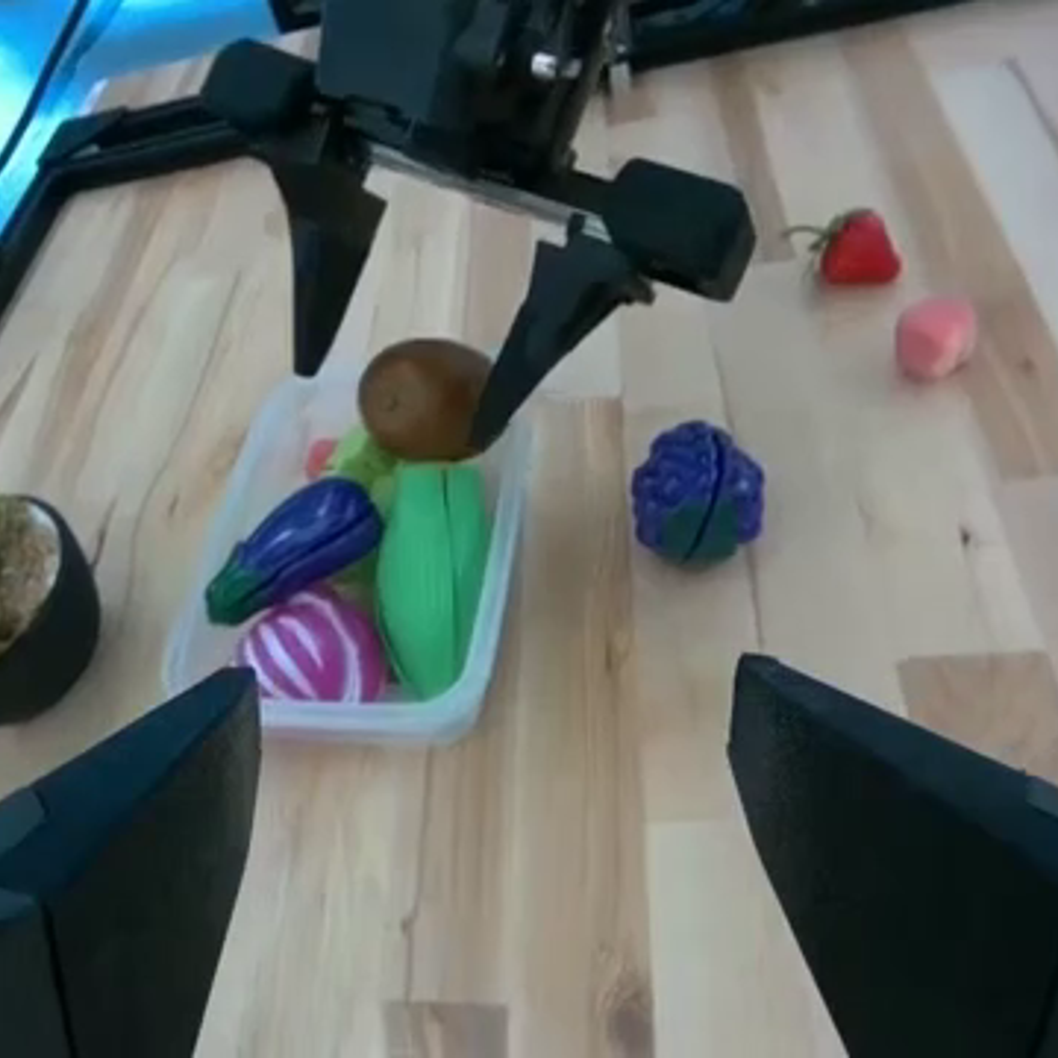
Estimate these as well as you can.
Facing the lens head-on, would the purple eggplant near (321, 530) be off to your right or left?
A. left
B. right
B

Scanning this image right to left, as in Arabic, would you reach the purple eggplant after or before the centre?
A. after
B. before
A

